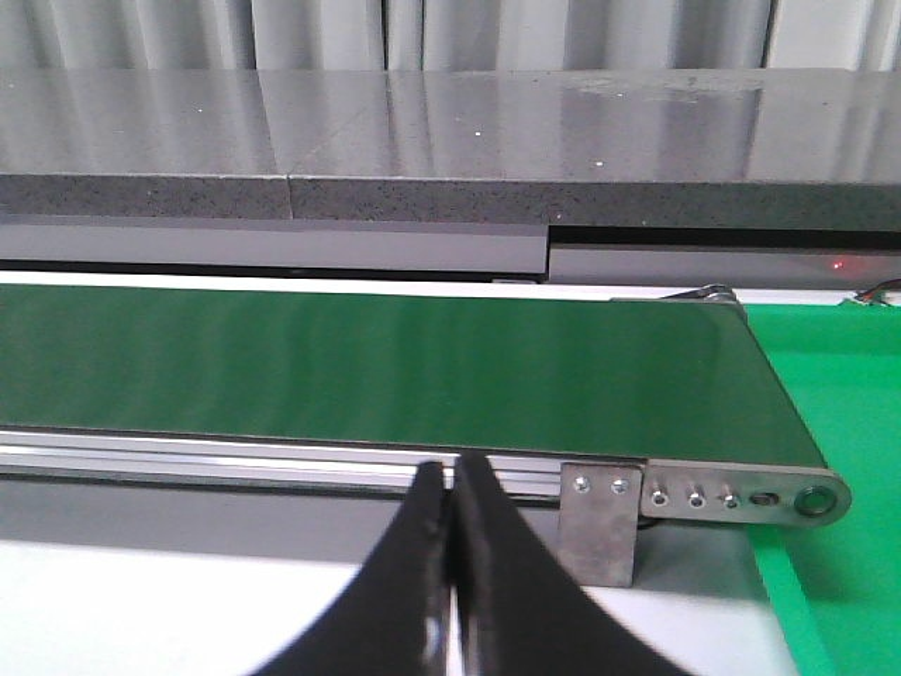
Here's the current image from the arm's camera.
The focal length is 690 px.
> Along the direction of approach, how far does the metal bracket seen at [599, 514] lie ahead of the tips?
~14.6 centimetres
> Horizontal and vertical move so the jaws point at the metal bracket seen at [599, 514]?
right by 6.2 centimetres; down by 10.8 centimetres
